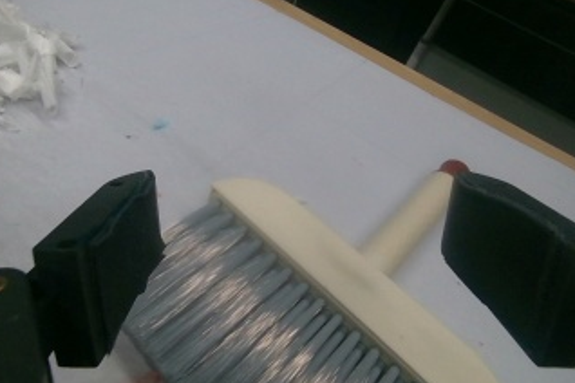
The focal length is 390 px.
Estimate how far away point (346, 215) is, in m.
0.238
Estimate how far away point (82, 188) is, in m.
0.195
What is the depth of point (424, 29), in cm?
154.1
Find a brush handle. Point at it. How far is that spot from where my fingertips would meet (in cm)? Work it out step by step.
Where the fingertips would meet: pixel (301, 205), depth: about 11.2 cm
Brush handle: pixel (396, 237), depth: about 22.7 cm
Ahead = object depth - fingertip depth = 22.7 - 11.2 = 11.5 cm
Right of the fingertips: about 6.4 cm
Down from the fingertips: about 2.6 cm
Straight-line distance = sqrt(ahead^2 + right^2 + down^2) = sqrt(11.5^2 + 6.4^2 + 2.6^2) = 13.4 cm
